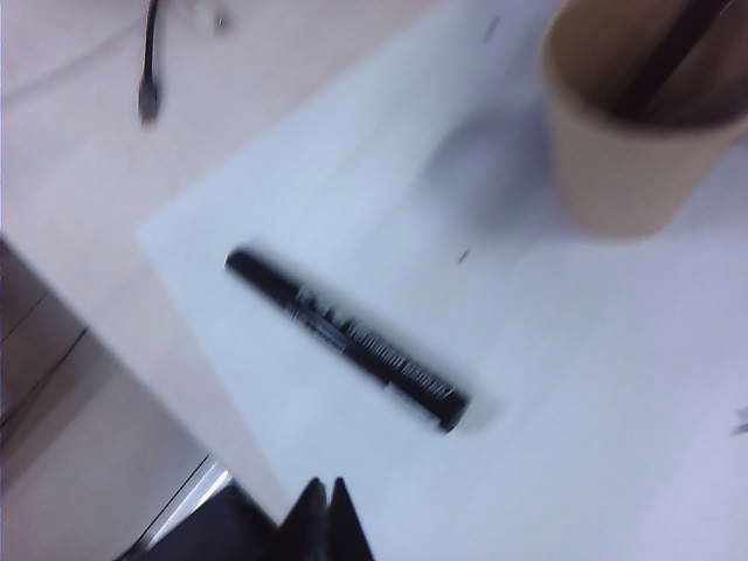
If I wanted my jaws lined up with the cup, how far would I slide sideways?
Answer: Right by 9.0 centimetres
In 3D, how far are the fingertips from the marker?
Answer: 13.9 centimetres
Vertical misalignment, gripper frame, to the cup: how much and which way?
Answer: Up by 1.6 centimetres
